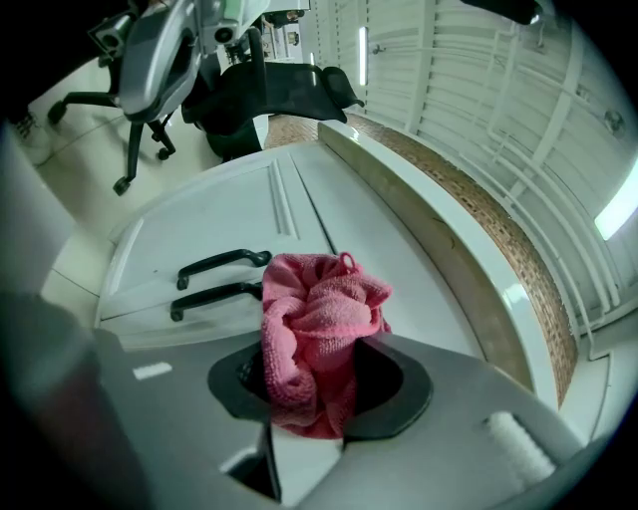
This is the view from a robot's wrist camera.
measured depth of the surface at column 296, row 143 (centimetres): 32.7
foreground pick, the surface at column 355, row 291 vs the surface at column 393, row 118: surface at column 355, row 291
the surface at column 341, row 389 distance from lens (centimetres): 6.7
